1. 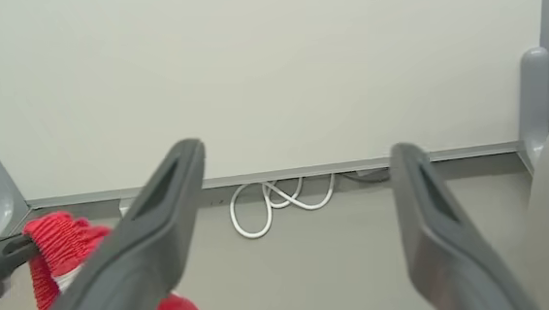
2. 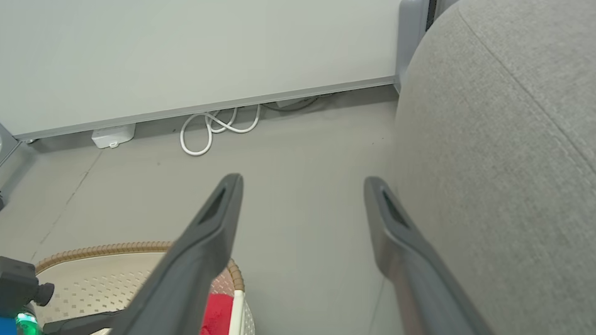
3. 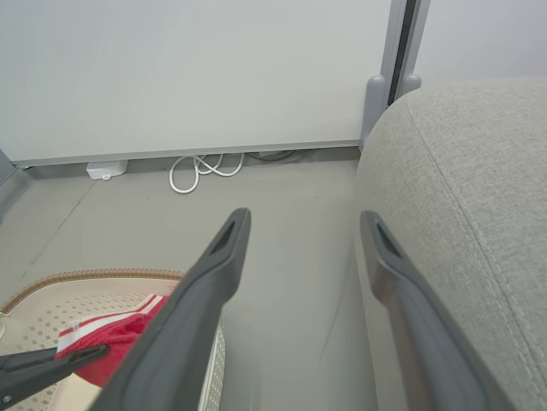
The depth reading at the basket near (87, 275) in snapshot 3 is 15.7 inches.
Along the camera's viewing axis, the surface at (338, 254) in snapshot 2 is 19.0 inches out.
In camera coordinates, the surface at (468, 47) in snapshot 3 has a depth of 20.4 inches.
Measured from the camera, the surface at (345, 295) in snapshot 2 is 17.3 inches away.
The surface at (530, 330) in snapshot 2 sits 5.5 inches from the camera.
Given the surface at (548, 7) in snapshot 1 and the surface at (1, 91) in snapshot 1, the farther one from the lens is the surface at (1, 91) in snapshot 1.
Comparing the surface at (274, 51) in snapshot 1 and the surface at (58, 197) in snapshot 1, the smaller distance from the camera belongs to the surface at (274, 51) in snapshot 1.
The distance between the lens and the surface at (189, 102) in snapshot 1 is 30.5 inches.
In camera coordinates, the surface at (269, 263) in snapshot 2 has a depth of 19.4 inches.
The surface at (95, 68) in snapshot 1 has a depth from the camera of 29.9 inches.
